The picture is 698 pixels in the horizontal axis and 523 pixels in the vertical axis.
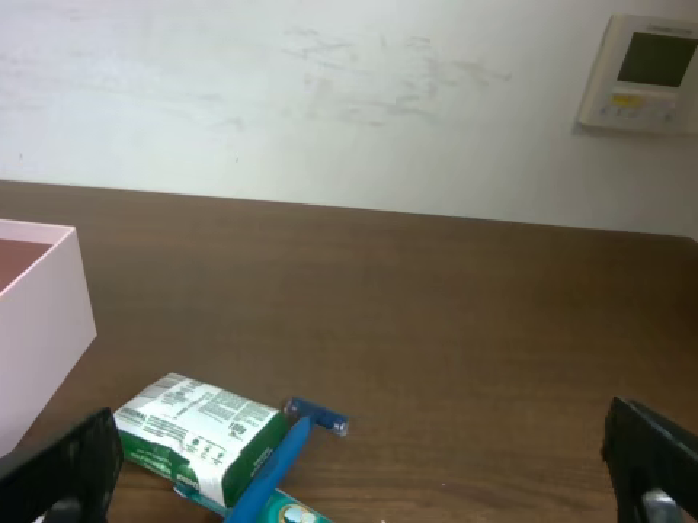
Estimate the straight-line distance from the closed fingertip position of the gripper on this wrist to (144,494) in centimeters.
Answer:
21.1

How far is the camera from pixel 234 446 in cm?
24.2

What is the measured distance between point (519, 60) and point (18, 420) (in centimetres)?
58.1

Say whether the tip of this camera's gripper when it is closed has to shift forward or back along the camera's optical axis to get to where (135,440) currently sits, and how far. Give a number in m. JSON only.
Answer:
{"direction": "forward", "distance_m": 0.158}

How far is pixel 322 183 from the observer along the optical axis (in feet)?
2.014

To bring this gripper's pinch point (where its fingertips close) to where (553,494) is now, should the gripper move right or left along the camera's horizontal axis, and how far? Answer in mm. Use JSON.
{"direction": "right", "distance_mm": 124}

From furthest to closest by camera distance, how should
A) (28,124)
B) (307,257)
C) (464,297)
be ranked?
(28,124)
(307,257)
(464,297)

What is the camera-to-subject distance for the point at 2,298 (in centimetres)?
24.8

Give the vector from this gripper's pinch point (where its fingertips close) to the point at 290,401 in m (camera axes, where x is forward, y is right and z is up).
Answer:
(0.221, -0.038, -0.059)

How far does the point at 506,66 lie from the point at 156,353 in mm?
486

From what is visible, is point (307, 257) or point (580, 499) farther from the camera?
point (307, 257)

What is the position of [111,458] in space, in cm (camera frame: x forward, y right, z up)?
(8.5, -4.4, -3.6)

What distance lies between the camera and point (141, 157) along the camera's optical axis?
1.914 ft

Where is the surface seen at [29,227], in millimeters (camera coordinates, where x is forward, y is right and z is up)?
(310, -213, 23)

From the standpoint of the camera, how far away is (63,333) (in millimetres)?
315

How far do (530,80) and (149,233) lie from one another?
473mm

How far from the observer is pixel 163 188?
60.5 centimetres

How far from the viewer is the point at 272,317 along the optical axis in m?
0.404

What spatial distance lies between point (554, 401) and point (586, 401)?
27mm

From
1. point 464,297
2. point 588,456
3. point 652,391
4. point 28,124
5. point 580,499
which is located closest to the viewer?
point 580,499

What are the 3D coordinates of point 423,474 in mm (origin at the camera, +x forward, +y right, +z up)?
(285, 45, -129)

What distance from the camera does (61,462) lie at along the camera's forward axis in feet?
0.237

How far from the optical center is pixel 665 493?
71mm

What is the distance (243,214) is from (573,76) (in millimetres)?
429

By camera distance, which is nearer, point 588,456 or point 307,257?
point 588,456

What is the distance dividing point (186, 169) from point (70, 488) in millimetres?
566

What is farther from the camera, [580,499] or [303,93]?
[303,93]
